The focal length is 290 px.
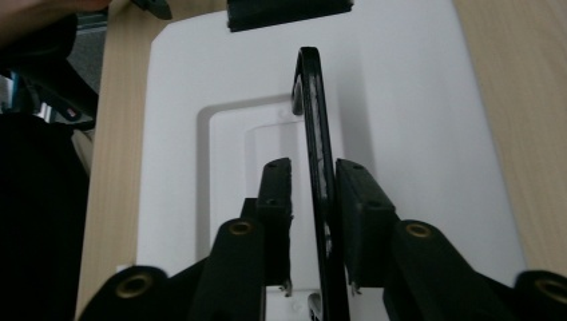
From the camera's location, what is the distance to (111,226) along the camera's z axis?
30.9cm

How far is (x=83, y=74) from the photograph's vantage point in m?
1.175

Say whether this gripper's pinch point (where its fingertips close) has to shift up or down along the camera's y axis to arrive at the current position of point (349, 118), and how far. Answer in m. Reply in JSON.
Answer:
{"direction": "up", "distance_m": 0.027}

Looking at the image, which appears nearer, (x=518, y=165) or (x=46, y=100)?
(x=518, y=165)

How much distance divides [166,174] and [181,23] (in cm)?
9.2

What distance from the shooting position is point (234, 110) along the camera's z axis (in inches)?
6.31

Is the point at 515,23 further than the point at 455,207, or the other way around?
the point at 515,23

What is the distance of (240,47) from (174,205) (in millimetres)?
93

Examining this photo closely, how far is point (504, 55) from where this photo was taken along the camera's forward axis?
282mm

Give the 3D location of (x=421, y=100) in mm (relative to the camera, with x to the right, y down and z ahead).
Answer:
(66, -28, 138)

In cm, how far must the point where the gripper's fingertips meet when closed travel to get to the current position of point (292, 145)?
3.6

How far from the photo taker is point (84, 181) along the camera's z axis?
41.6 centimetres

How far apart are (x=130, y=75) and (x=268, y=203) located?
349mm

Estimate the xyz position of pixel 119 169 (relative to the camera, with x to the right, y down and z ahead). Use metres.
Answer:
(-0.183, 0.010, 0.324)

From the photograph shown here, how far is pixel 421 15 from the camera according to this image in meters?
0.150

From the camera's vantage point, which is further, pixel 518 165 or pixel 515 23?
pixel 515 23

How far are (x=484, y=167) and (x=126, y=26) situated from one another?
419 millimetres

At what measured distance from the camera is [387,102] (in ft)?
0.464

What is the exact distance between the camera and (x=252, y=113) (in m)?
0.158

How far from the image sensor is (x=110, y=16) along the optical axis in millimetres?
380

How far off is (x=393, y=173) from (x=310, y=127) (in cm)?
6.0

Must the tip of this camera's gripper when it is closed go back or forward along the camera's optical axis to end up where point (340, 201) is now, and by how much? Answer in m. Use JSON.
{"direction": "back", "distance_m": 0.025}

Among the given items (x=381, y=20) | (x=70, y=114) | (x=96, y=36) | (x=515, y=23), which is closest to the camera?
(x=381, y=20)

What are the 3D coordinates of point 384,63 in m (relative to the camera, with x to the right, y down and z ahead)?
(0.051, -0.049, 0.147)

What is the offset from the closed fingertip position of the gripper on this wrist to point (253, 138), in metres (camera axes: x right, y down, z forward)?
(-0.024, -0.018, 0.040)

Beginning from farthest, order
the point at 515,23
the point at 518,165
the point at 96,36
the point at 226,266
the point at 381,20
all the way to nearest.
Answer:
the point at 96,36 → the point at 515,23 → the point at 518,165 → the point at 381,20 → the point at 226,266

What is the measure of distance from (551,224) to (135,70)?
17.78 inches
